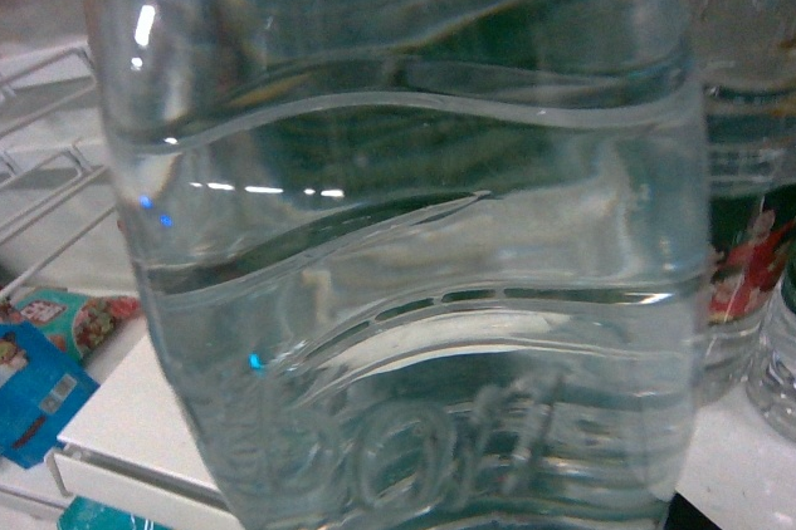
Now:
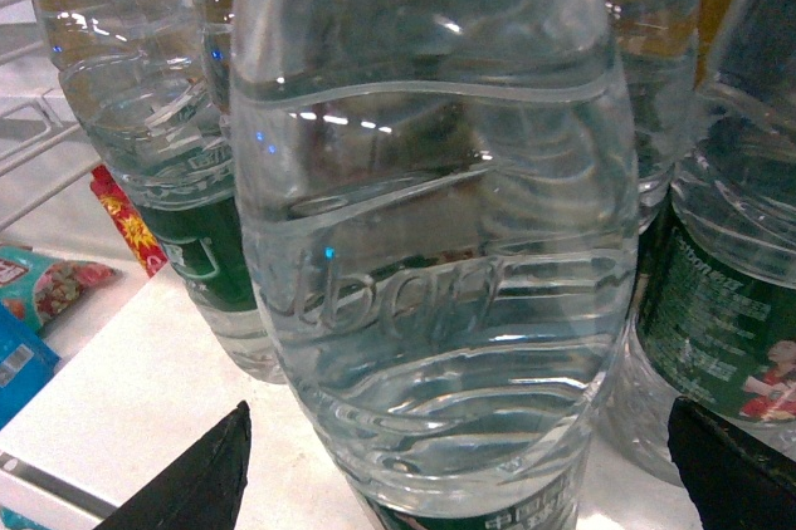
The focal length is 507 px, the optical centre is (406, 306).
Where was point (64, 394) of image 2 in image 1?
[119, 393]
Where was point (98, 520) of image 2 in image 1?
[160, 491]
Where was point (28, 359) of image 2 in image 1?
[72, 388]
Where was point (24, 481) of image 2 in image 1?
[92, 467]
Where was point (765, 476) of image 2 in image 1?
on the gripper
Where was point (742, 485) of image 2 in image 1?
on the gripper
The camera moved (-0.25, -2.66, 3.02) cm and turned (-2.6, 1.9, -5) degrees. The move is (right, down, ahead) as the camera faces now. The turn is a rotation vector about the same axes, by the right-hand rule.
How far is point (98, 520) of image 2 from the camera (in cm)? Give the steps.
Match in image 1: (160, 491)
Lens distortion: small
With the camera's turn undone = (160, 491) rotated by (2.6, -1.9, 5) degrees = (128, 446)
Shift in y = 446 - 520 = -74 px
Pixels from centre = 446 - 306 = 140 px
Depth = (focal length * move down - pixels from centre * move ahead) / shift = (507 * (-2.66) - 140 * 3.02) / (-74) = (-1348.62 - 422.8) / (-74) = -1771.42 / (-74) = 23.9 cm
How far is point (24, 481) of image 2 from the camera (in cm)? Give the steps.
Match in image 1: (92, 467)
Lens distortion: small
With the camera's turn undone = (92, 467) rotated by (2.6, -1.9, 5) degrees = (60, 416)
Shift in y = 416 - 481 = -65 px
Pixels from centre = 416 - 306 = 110 px
Depth = (focal length * move down - pixels from centre * move ahead) / shift = (507 * (-2.66) - 110 * 3.02) / (-65) = (-1348.62 - 332.2) / (-65) = -1680.82 / (-65) = 25.9 cm
